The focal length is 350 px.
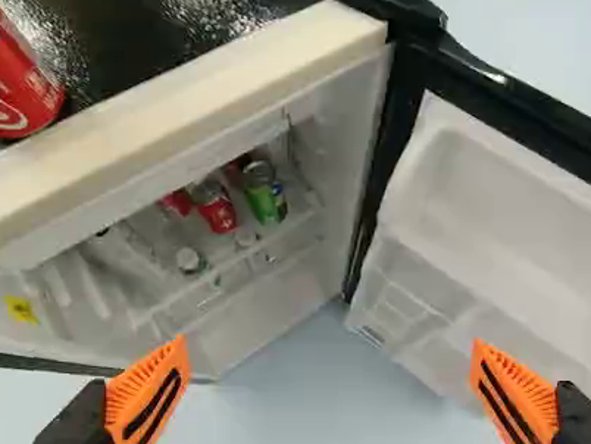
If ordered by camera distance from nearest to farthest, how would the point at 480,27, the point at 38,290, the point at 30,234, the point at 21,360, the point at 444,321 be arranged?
the point at 30,234 < the point at 21,360 < the point at 38,290 < the point at 444,321 < the point at 480,27

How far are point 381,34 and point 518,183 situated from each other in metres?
0.166

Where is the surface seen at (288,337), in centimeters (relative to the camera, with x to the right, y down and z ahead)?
(-1.9, 32.6, 95.8)

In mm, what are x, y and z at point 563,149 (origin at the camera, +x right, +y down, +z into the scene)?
(198, -54, 250)

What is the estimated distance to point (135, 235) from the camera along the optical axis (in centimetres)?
56.4

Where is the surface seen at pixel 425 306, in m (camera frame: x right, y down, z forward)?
(0.187, 0.122, 0.479)

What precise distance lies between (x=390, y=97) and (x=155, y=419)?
32.6 centimetres

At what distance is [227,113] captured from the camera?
0.270 metres

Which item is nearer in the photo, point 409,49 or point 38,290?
point 409,49

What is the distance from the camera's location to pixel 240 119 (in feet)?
0.920

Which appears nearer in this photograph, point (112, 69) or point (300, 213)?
point (112, 69)

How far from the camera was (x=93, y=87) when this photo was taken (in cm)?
28.0

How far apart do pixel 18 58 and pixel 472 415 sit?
1.060 m

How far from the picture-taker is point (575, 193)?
25.5 cm

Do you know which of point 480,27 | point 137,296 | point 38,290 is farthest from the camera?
point 480,27

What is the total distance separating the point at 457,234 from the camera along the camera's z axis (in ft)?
1.248

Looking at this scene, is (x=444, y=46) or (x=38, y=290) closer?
(x=444, y=46)

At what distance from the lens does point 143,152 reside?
255 millimetres

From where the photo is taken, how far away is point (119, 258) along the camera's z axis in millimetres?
535

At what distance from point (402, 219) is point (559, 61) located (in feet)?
5.034

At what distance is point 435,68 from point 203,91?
0.589ft

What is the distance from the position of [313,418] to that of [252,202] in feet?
1.991

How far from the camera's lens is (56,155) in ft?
0.826
